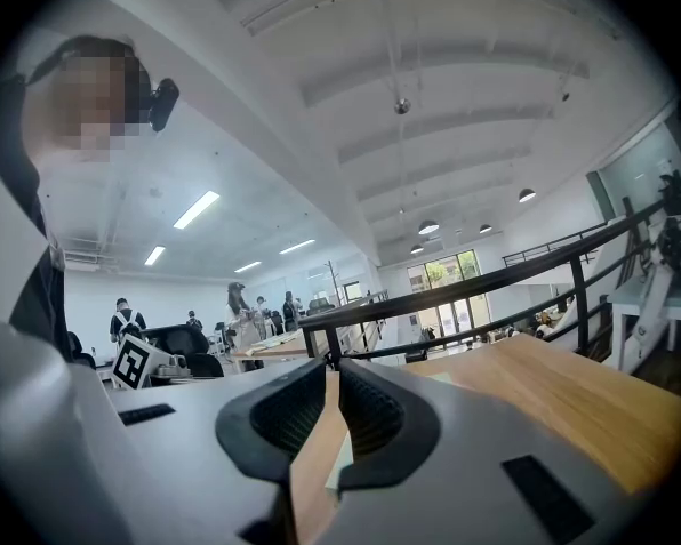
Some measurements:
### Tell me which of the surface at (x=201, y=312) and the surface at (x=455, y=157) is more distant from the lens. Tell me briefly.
The surface at (x=201, y=312) is the farther one.

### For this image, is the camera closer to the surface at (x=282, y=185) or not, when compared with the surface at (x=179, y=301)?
yes

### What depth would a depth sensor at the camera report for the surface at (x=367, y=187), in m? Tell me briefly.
Somewhere near 4.42 m.

